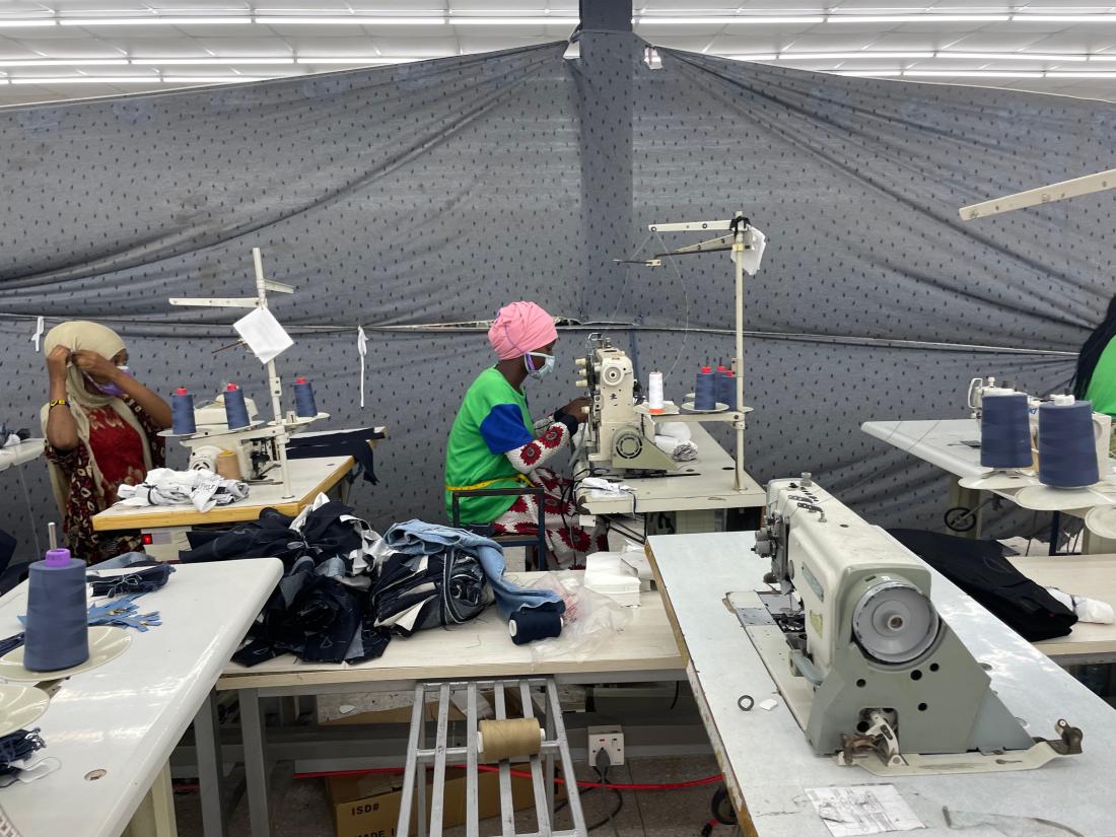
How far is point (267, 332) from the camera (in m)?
2.830
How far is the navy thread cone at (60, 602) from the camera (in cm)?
146.8
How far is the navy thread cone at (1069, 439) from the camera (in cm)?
179.1
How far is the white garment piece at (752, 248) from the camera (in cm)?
292.0
